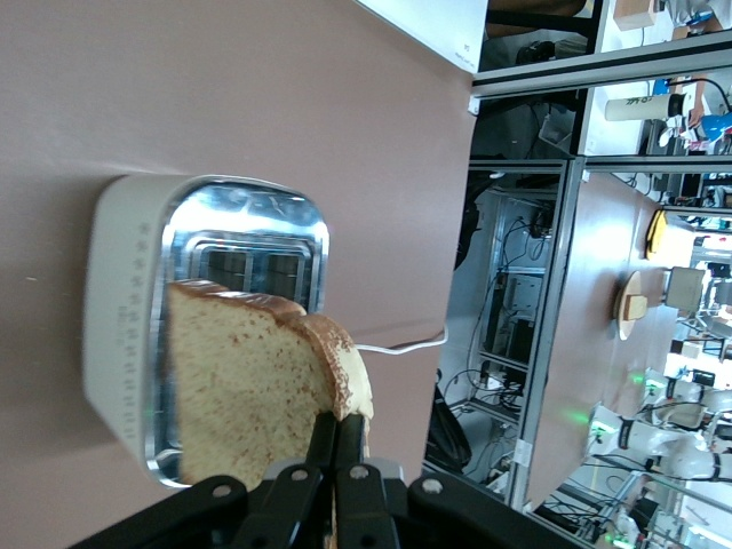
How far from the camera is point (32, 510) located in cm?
42.1

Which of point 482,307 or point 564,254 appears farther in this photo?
point 482,307

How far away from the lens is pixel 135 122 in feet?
1.410

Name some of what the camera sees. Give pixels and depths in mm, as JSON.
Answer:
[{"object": "toaster", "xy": [120, 297], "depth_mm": 343}, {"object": "bread", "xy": [246, 396], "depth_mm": 185}]

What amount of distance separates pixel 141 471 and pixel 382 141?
21.41 inches

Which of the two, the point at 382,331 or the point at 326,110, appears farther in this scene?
the point at 382,331

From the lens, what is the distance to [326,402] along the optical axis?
0.153 meters

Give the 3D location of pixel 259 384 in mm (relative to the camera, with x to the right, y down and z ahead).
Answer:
(-44, 44, 179)

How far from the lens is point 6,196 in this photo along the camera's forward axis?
36.9 cm

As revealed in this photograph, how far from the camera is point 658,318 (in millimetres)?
2450

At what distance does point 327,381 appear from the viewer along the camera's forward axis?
0.153m

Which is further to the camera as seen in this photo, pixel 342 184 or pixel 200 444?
pixel 342 184

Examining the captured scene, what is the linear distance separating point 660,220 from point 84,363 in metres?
2.281

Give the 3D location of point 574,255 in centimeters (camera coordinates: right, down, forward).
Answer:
(63.1, -6.3, 135.1)

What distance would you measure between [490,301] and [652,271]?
788 millimetres

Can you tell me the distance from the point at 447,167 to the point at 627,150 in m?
1.111

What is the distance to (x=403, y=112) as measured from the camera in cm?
70.4

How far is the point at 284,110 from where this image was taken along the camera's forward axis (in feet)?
1.802
